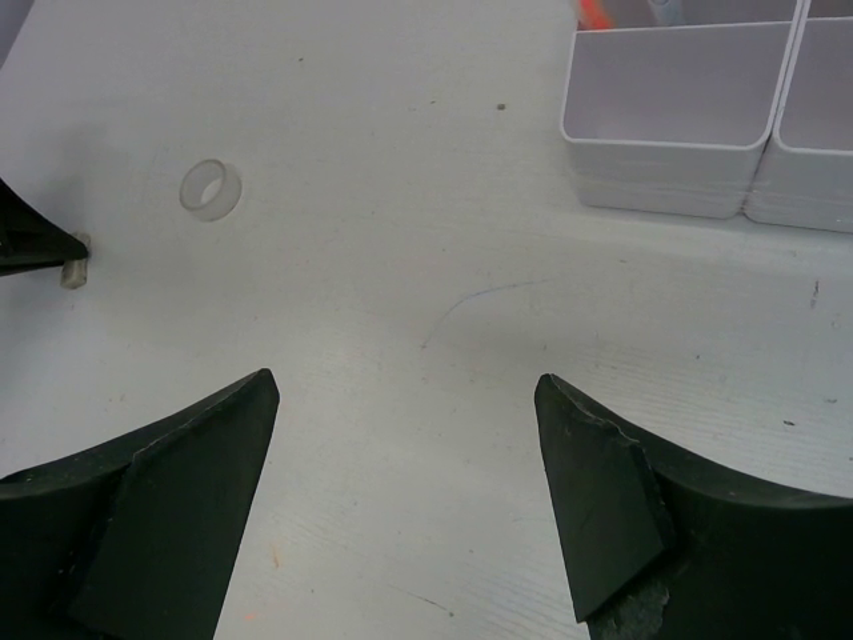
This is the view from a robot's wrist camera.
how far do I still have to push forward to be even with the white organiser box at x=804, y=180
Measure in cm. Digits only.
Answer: 12.4
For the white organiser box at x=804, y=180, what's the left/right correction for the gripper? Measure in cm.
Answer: right: 18.1
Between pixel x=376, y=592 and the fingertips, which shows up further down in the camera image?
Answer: pixel x=376, y=592
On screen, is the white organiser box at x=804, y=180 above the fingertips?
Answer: yes
